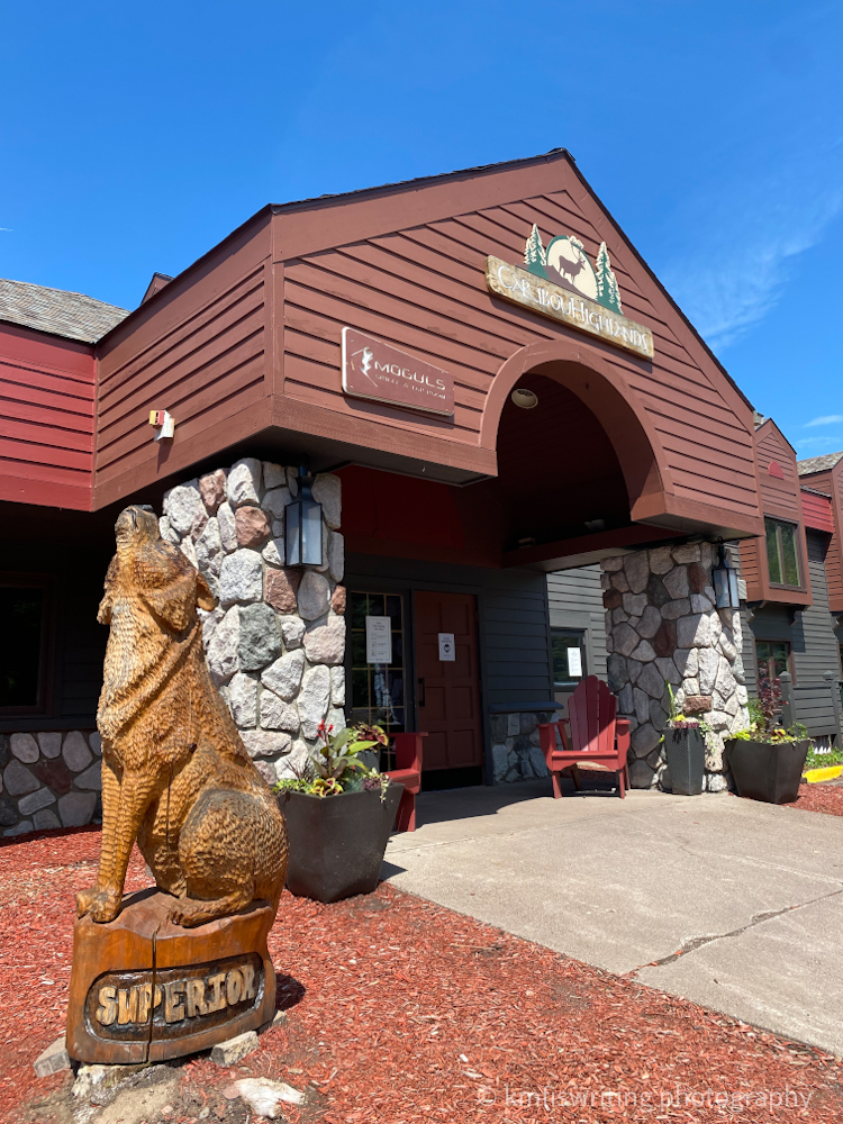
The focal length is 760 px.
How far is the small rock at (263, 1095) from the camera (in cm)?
224.0
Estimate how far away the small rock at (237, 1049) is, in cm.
239.1
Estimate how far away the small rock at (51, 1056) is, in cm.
237.9
